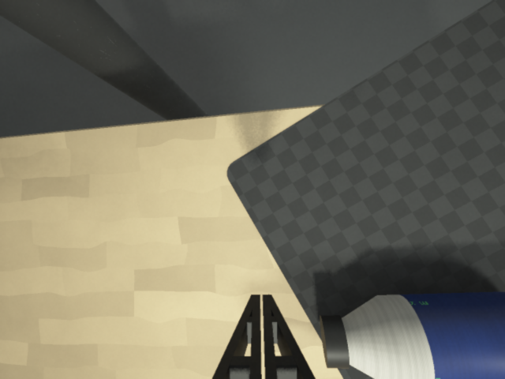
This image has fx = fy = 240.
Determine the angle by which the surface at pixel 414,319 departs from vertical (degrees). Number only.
37
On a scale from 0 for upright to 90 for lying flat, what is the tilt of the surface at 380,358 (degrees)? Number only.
62
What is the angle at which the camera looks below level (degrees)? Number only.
82
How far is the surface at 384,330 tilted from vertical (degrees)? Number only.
41
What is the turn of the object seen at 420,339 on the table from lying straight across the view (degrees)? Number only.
5
